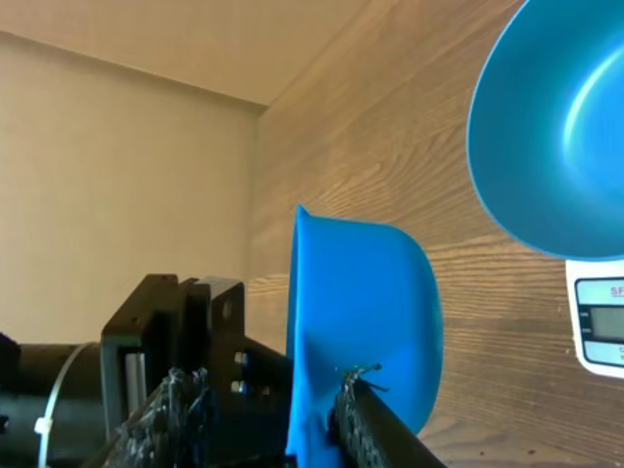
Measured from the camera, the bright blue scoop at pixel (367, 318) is 0.127 metres away.
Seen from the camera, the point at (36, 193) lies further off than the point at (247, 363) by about 0.571 metres.
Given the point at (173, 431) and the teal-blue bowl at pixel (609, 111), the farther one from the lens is the teal-blue bowl at pixel (609, 111).
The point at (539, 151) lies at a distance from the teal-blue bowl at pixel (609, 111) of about 0.044 metres.
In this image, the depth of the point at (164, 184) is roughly 0.870 metres.
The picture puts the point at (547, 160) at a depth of 0.313 metres.
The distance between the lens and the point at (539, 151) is 0.314 metres.
